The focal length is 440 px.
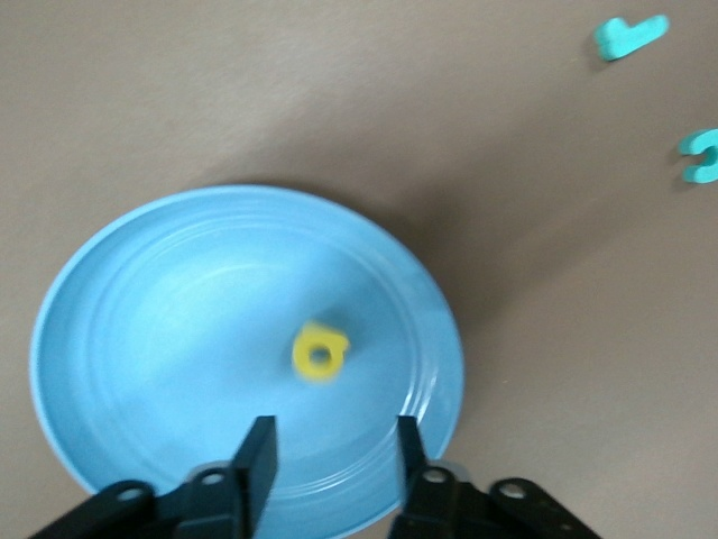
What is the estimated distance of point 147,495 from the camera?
106 mm

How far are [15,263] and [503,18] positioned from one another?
24.9 cm

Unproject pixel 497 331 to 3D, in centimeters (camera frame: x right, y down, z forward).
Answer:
(7.2, 3.1, 23.2)

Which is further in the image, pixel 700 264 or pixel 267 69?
pixel 700 264

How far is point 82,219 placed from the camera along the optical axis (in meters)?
0.199

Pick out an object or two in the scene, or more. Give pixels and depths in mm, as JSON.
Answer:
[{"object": "blue plate", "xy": [136, 338], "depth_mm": 211}]

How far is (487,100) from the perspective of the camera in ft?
0.646

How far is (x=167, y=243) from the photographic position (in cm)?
19.5

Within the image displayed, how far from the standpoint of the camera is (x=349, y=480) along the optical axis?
0.790 ft

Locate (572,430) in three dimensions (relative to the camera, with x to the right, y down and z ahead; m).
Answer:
(0.124, 0.092, 0.255)

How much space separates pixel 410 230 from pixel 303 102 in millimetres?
76

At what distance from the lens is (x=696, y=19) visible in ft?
0.635

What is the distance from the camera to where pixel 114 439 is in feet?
0.716

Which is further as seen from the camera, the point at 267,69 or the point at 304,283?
the point at 304,283

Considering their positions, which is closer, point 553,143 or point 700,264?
point 553,143

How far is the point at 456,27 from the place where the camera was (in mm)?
187

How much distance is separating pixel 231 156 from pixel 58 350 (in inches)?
4.64

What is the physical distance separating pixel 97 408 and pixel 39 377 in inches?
1.25
